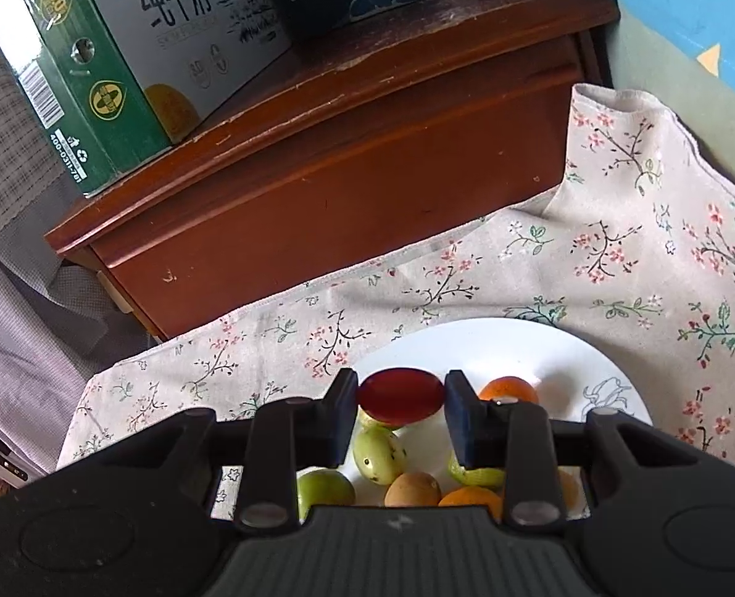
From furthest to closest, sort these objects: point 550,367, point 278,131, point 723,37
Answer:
point 278,131, point 550,367, point 723,37

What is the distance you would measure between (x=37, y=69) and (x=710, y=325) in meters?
0.478

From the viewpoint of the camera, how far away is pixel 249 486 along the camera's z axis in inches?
2.61

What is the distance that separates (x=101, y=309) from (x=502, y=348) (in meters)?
0.549

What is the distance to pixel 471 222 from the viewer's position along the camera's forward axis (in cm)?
34.3

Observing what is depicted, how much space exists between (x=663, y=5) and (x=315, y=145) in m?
0.237

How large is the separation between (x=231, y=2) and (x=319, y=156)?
24.0cm

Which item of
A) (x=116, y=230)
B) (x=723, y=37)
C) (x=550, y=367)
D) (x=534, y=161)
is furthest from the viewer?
(x=116, y=230)

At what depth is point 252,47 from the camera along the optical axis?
1.369ft

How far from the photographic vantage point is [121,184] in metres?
0.304

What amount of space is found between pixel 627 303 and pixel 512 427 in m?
0.203

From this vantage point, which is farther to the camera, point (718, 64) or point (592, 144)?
point (592, 144)

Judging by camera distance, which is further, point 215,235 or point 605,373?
point 215,235

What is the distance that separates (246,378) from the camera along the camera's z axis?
1.158 ft

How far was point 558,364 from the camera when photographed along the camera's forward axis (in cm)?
23.1

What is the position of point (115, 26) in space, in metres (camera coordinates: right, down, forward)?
(-0.176, -0.180, 0.238)

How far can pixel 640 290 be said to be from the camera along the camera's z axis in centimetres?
24.4

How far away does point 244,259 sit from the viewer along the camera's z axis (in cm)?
37.2

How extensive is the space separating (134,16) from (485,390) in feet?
1.110

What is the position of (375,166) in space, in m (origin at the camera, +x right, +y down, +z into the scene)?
(0.005, -0.093, 0.317)

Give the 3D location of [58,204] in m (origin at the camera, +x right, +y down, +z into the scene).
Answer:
(-0.462, -0.131, 0.561)

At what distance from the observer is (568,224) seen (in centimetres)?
30.0

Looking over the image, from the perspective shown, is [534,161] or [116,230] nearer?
[534,161]
